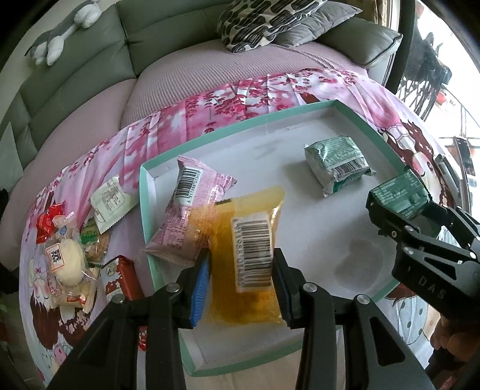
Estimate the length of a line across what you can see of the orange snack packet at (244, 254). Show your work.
Actual span: about 3.6 cm
Edge pixels: (212, 254), (272, 255)
Apparent span = sqrt((272 - 212)^2 + (255 - 254)^2) = 60 px
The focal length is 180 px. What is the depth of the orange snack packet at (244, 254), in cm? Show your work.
Distance = focal length * actual span / apparent span = 180 * 3.6 / 60 = 10.8 cm
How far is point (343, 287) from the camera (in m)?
0.139
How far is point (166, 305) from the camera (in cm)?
6.5
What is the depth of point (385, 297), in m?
0.123
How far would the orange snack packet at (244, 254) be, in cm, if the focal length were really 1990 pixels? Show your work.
Distance = focal length * actual span / apparent span = 1990 * 3.6 / 60 = 119.4 cm
